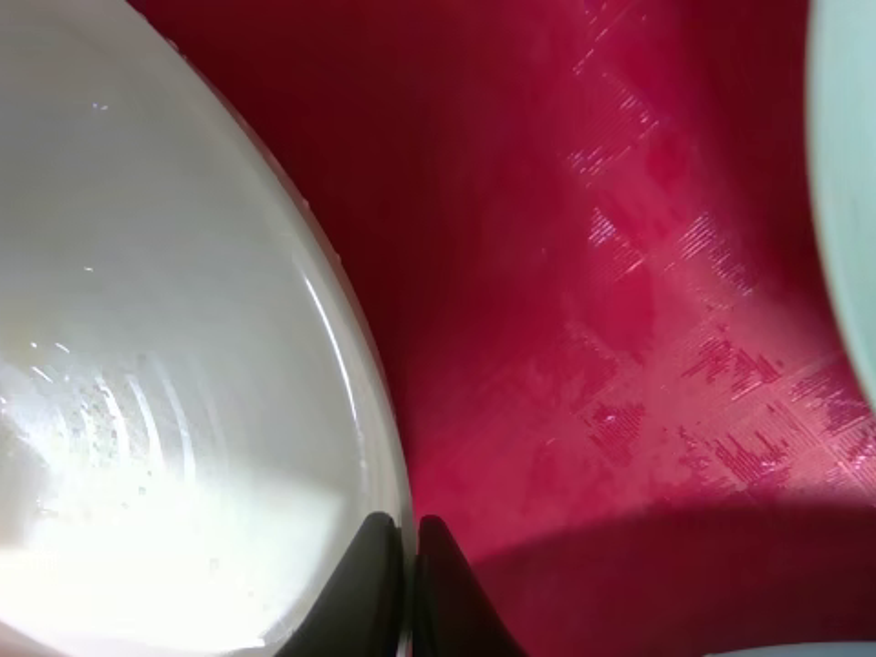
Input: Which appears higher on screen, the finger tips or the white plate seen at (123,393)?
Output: In the photo, the white plate seen at (123,393) appears higher than the finger tips.
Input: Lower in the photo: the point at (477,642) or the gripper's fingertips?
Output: In the photo, the point at (477,642) appears lower than the gripper's fingertips.
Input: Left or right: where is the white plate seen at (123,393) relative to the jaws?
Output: The answer is left.
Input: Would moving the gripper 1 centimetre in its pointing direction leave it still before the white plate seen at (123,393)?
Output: yes
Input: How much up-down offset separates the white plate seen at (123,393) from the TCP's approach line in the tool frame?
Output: You need 1.3 centimetres up.
